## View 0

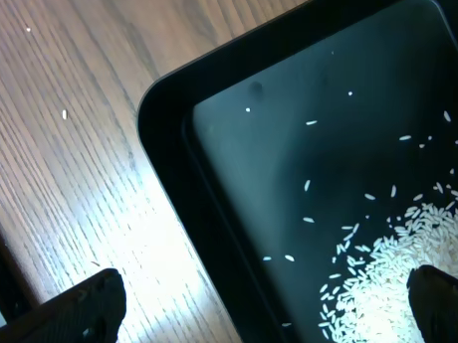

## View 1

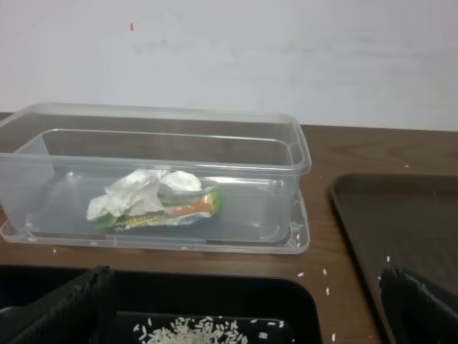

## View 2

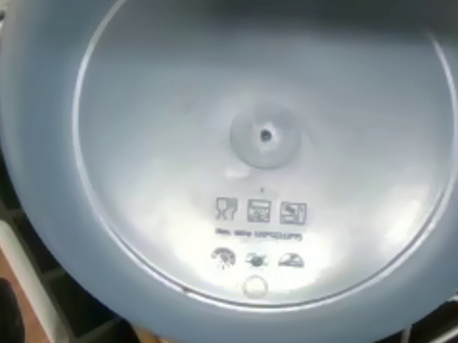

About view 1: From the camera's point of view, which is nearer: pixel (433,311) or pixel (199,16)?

pixel (433,311)

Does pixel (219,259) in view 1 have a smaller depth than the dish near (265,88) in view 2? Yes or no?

no

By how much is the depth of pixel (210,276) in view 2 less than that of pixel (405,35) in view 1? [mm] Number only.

312

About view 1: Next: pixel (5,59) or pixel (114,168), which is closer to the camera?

pixel (114,168)

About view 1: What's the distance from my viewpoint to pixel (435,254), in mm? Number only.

313

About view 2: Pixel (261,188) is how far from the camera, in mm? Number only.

197

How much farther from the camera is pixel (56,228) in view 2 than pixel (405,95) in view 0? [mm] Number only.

48

